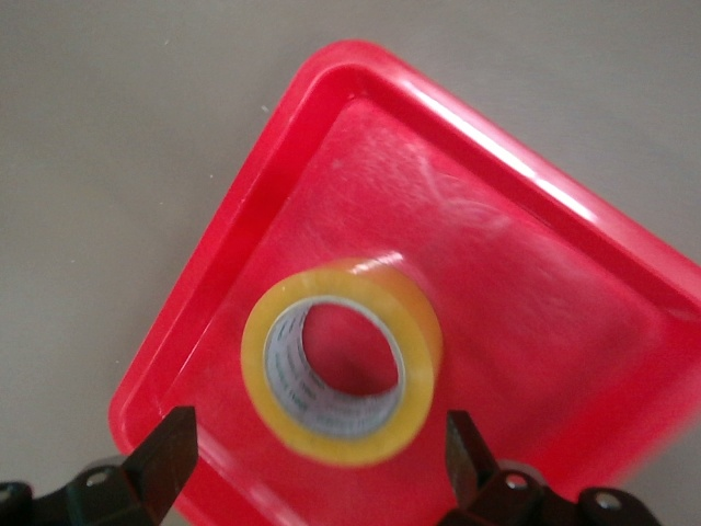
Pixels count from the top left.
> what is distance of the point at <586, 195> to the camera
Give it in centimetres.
19.9 cm.
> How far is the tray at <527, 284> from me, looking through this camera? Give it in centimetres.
24.0 cm.
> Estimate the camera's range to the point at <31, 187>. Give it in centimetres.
34.6 cm.
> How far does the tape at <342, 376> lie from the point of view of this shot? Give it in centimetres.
28.6 cm.
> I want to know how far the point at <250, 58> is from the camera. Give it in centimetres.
27.2 cm.
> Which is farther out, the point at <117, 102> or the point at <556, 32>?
The point at <117, 102>.
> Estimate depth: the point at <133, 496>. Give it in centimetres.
10.0 cm.
